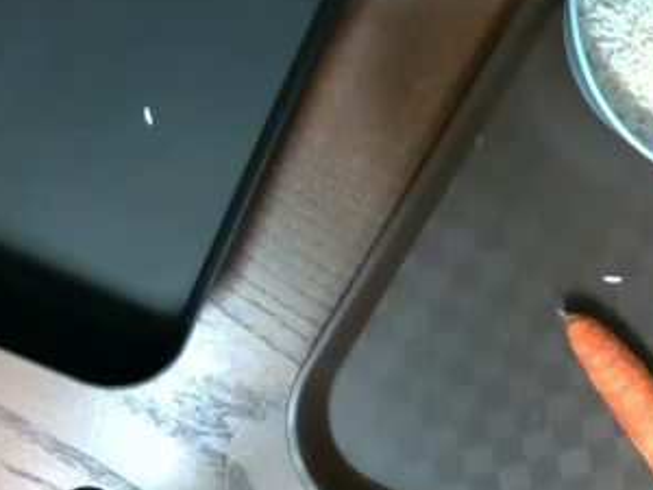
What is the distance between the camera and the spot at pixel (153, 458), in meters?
That's 0.284 m.

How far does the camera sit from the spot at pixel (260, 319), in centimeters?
27.5 cm, roughly.

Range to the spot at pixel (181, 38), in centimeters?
Around 26.2 cm.

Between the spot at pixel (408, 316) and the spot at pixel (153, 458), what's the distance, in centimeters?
Around 11.5 cm.

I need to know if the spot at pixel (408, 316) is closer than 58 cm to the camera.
yes

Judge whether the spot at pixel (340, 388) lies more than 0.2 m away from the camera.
yes

